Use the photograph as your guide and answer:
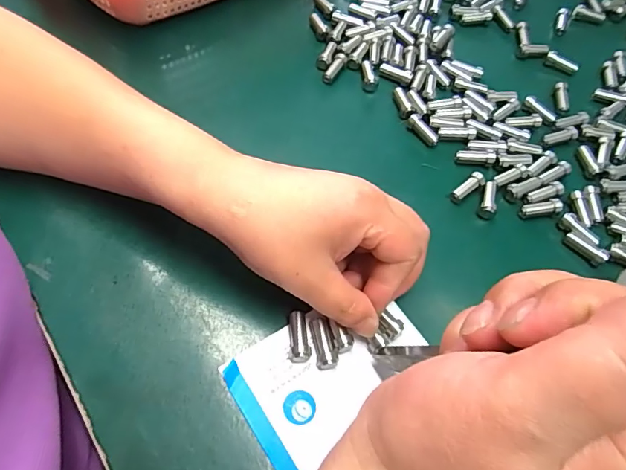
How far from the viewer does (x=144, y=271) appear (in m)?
0.27

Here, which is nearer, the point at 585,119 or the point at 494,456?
the point at 494,456

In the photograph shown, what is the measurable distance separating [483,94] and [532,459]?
0.31 m

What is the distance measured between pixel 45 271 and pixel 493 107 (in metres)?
0.33

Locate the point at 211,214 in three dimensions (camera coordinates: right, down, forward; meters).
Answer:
(-0.048, -0.010, 0.219)

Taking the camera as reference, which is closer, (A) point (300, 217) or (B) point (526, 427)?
(B) point (526, 427)

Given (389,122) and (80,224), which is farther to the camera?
(389,122)

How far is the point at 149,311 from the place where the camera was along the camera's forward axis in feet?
0.84

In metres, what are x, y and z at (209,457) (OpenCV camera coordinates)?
(-0.050, 0.108, 0.223)

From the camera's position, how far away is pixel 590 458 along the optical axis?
0.370 ft

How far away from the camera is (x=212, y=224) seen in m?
0.22

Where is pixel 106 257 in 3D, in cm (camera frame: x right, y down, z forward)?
(-12.1, 1.3, 26.9)

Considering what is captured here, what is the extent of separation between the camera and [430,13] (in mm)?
405

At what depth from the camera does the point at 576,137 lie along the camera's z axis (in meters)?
0.34

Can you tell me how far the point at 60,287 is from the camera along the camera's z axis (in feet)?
0.85

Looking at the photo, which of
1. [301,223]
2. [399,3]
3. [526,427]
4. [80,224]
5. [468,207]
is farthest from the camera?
[399,3]

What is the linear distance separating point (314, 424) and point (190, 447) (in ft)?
0.20

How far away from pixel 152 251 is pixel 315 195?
11.5 centimetres

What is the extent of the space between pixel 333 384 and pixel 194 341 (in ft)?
0.26

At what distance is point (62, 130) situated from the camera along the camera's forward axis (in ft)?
0.79

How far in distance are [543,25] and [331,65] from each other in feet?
0.70

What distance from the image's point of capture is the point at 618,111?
1.185ft

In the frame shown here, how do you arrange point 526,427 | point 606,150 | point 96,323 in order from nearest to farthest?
1. point 526,427
2. point 96,323
3. point 606,150
